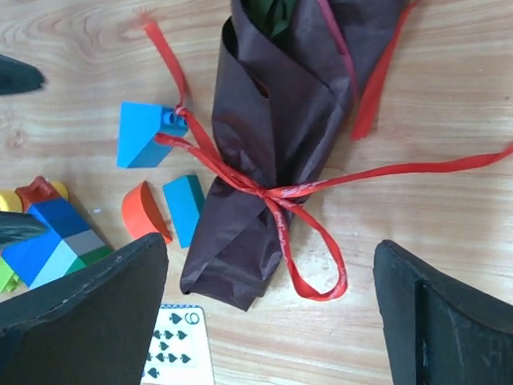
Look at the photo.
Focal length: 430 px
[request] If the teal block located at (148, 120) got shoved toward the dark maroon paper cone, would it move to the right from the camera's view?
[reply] yes
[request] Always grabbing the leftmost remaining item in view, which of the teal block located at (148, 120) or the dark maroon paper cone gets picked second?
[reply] the dark maroon paper cone
